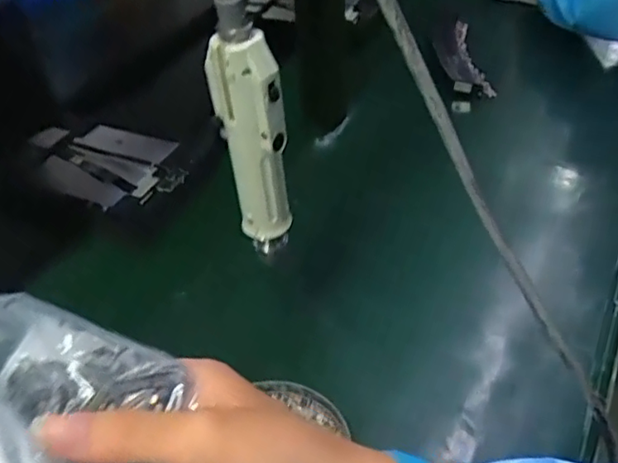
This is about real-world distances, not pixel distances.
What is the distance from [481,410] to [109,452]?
0.302m

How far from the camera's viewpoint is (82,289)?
22.91 inches

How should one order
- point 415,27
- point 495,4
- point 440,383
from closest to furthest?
point 440,383 → point 415,27 → point 495,4

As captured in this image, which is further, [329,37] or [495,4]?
[495,4]

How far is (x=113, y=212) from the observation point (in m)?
0.620

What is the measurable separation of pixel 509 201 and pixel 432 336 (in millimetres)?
275

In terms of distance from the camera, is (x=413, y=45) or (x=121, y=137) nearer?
(x=413, y=45)

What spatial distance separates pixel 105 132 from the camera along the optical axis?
29.15 inches

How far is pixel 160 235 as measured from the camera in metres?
0.585

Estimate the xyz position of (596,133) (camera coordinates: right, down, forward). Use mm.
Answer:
(410, -140, 857)

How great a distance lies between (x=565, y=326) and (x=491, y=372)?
81 millimetres

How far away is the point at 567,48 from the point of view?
33.88 inches

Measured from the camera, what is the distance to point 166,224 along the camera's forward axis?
1.925 feet

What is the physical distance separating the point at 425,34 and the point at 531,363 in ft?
1.488

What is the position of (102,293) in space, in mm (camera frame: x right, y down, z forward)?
(-198, 59, 573)

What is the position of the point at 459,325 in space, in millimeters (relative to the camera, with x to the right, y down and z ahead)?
(125, 78, 497)

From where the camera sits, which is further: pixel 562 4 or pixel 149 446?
pixel 562 4

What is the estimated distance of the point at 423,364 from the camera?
0.481m

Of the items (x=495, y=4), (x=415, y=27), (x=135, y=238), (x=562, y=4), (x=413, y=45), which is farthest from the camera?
(x=495, y=4)

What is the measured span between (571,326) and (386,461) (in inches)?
11.53

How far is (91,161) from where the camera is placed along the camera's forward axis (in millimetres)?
697

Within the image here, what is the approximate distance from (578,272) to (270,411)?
38.0 cm

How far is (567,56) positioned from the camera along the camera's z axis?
2.841 feet
